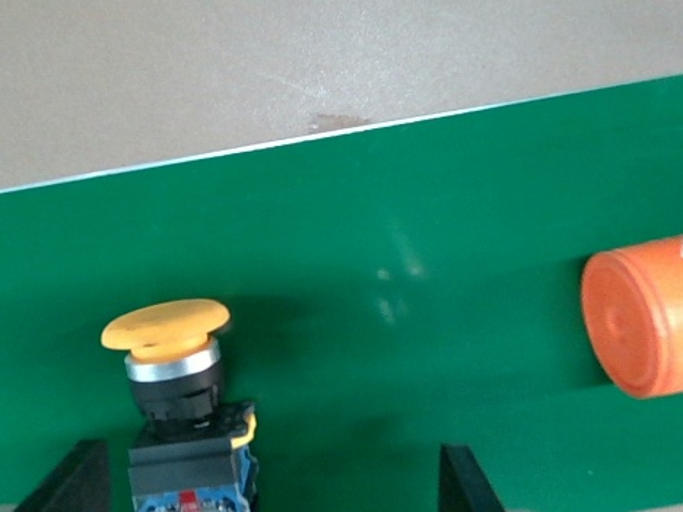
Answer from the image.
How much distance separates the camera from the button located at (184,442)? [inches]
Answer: 6 inches or so.
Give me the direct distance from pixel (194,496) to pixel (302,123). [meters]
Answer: About 0.16 meters apart.
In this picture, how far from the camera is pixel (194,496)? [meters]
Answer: The depth is 0.16 meters.
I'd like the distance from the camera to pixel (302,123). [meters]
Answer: About 0.25 meters from the camera.
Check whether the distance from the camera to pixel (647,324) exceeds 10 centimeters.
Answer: Yes
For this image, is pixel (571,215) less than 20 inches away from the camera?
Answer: Yes
